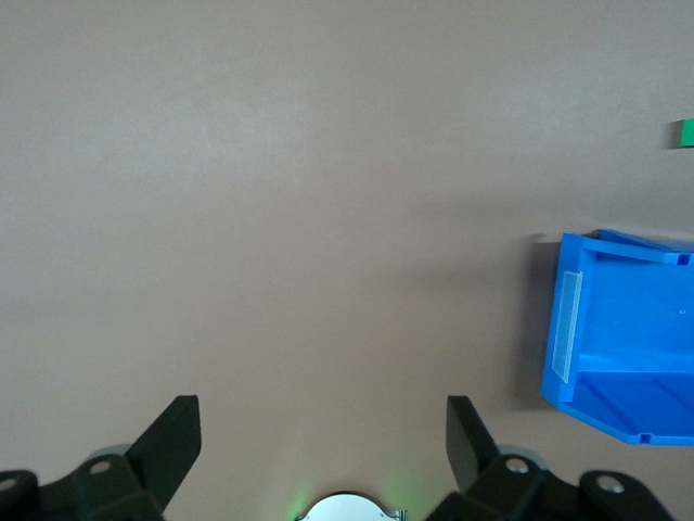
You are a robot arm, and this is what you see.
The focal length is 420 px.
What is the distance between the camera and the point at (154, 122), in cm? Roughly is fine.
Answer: 58cm
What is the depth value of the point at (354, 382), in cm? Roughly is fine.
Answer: 66cm
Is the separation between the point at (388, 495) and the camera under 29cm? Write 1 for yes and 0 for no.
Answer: 0
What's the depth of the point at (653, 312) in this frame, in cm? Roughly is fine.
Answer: 62cm
